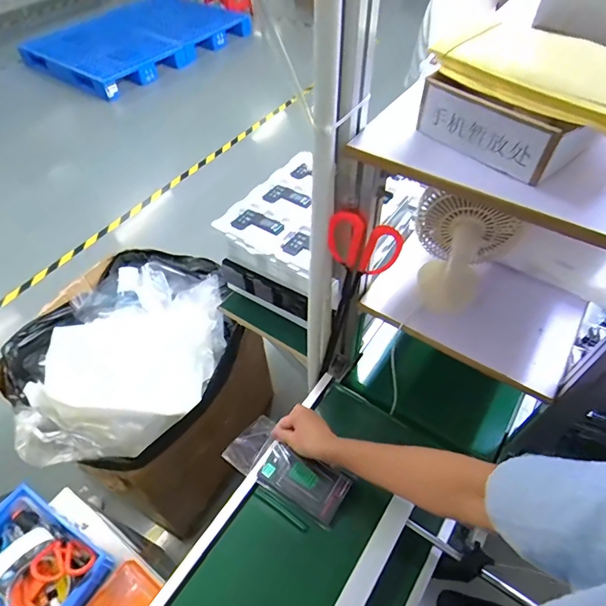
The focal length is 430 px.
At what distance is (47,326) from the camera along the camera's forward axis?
3.795 feet

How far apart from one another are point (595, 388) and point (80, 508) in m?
0.814

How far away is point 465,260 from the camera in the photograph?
25.58 inches

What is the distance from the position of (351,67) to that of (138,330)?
0.898m

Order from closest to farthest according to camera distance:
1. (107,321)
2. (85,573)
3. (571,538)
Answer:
(571,538), (85,573), (107,321)

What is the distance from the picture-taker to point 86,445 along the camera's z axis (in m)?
0.924

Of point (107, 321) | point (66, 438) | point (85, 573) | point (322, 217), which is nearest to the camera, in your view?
point (322, 217)

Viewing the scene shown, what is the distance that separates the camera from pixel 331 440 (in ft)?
2.010

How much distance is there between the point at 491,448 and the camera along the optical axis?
0.782 m

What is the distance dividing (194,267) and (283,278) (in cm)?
51.2

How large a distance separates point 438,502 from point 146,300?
2.979 ft

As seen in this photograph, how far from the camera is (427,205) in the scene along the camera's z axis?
614 millimetres

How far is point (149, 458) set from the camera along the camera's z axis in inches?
36.11

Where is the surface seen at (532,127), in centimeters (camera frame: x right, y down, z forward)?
(22.1, -16.9, 41.4)

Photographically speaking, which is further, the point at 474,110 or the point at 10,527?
the point at 10,527

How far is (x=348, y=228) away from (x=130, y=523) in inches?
54.02

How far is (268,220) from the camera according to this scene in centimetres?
85.0

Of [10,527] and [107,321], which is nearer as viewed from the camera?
[10,527]

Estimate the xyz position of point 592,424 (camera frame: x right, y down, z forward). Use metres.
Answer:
(0.461, 0.194, 0.683)

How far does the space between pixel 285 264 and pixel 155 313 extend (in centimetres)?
50.4

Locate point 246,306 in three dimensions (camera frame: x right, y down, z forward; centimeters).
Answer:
(-12.9, 0.8, 98.0)

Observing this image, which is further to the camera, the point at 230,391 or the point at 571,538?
the point at 230,391

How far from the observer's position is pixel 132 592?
64.6 centimetres
